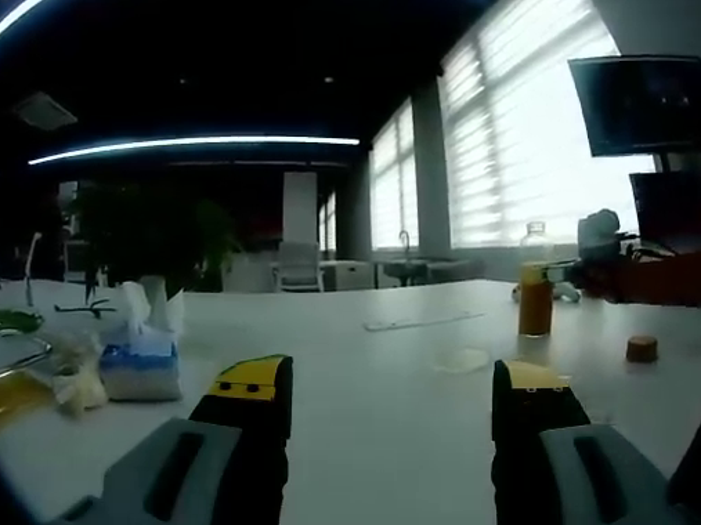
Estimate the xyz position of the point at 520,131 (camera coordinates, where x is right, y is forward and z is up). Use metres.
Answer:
(1.051, 1.464, 0.806)

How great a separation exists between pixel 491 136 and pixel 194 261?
78.96 inches

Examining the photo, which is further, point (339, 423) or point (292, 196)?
point (292, 196)

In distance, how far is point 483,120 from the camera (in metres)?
1.803

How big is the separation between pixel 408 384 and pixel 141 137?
15.244ft

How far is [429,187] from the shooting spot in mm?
2633

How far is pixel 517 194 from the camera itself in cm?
155.6

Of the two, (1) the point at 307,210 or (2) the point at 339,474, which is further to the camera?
(1) the point at 307,210

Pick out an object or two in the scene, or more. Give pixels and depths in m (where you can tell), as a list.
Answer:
- tissue box (140, 368)
- Petri dish (463, 359): 0.394 m
- plant (140, 241): 0.368 m
- small brown cap (643, 350)

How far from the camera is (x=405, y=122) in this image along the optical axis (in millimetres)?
3192

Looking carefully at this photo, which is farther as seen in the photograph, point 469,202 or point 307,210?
point 307,210

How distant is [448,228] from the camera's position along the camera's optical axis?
7.692 feet

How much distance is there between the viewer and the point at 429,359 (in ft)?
1.350

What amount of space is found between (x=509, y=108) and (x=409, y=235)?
180.9 cm

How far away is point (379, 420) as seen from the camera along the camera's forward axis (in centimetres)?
25.8

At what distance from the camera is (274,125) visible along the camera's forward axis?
3632 millimetres

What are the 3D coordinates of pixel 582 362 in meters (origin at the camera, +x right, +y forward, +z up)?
(0.308, 0.287, -0.148)

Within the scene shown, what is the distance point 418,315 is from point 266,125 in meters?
3.772
